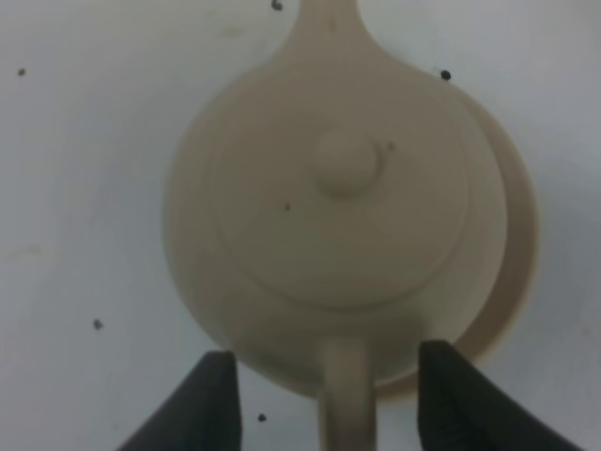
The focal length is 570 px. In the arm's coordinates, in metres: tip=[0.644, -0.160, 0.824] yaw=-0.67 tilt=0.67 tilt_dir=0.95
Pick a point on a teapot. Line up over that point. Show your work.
Teapot: at (344, 217)
Where the gripper would land: (310, 373)
Error right in the picture ≈ 0.009 m
Error up in the picture ≈ 0.043 m
Picture right, in the arm's axes = (cos(yaw), sin(yaw)) = (cos(-0.67), sin(-0.67)) = (0.784, -0.621)
Picture up, in the arm's axes = (-sin(yaw), cos(yaw)) = (0.621, 0.784)
Move = error right * picture right + error up * picture up = 0.009 * (0.784, -0.621) + 0.043 * (0.621, 0.784) = (0.034, 0.028) m
New position = tip + move = (0.644, -0.160) + (0.034, 0.028) = (0.678, -0.132) m
Distance to move = sqrt(0.034^2 + 0.028^2) = 0.044 m
Lined up before the move (within 0.02 m)? 0.044 >= 0.02, so no
